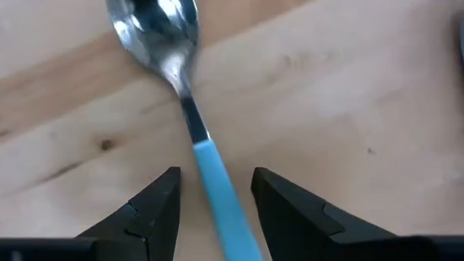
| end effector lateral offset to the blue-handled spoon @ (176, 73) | 1.6 cm to the left |
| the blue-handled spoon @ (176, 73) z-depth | 8.4 cm |
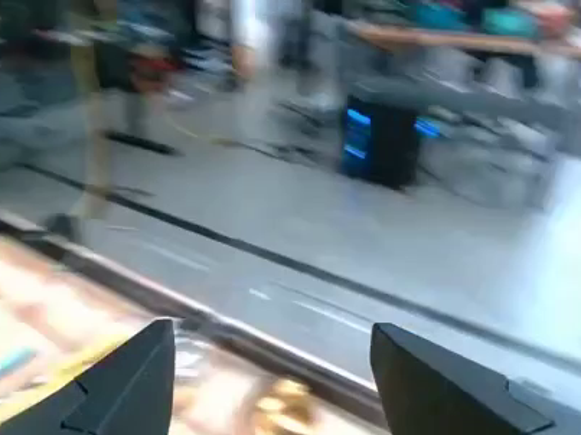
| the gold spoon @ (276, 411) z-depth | 39.5 cm |
